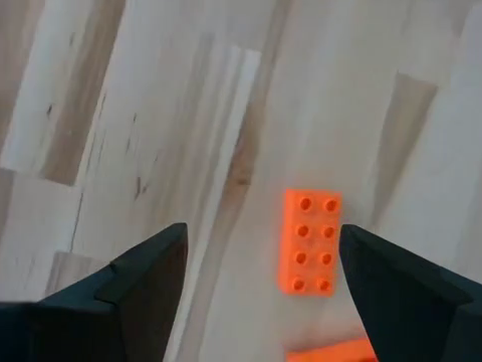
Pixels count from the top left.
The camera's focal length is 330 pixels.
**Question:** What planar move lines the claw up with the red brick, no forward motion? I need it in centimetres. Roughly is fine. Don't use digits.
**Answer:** Right: three centimetres and down: five centimetres.

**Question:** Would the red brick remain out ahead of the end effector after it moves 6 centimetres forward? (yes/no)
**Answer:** Yes.

